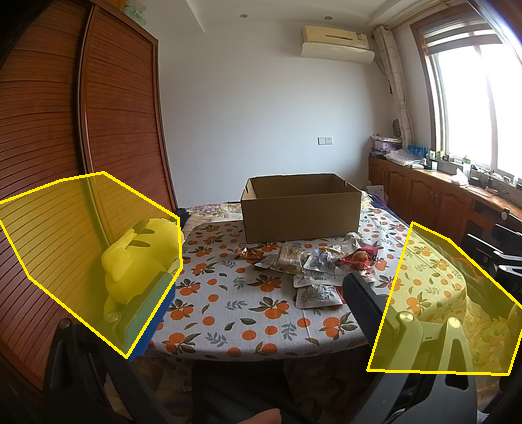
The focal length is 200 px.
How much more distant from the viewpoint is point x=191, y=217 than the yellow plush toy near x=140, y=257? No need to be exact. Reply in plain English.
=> Depth-wise, point x=191, y=217 exceeds the yellow plush toy near x=140, y=257 by 68 cm.
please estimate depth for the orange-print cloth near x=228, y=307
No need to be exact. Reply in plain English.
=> The depth at the orange-print cloth near x=228, y=307 is 33 cm.
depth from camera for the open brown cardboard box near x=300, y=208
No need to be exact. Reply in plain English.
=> The z-distance from the camera to the open brown cardboard box near x=300, y=208 is 48 cm.
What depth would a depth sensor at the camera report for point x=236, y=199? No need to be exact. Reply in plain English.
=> Measured from the camera, point x=236, y=199 is 239 cm away.
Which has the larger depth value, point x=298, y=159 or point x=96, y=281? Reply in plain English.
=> Between point x=298, y=159 and point x=96, y=281, the greater distance from the camera belongs to point x=298, y=159.
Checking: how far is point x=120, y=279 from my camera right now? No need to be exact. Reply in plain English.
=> Relative to the camera, point x=120, y=279 sits at a depth of 50 cm.
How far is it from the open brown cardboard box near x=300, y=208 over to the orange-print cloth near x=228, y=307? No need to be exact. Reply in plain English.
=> The Euclidean distance from the open brown cardboard box near x=300, y=208 to the orange-print cloth near x=228, y=307 measures 28 cm.
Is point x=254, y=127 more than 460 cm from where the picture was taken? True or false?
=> false
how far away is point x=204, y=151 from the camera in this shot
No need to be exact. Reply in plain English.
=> The camera sees point x=204, y=151 at a depth of 216 cm.
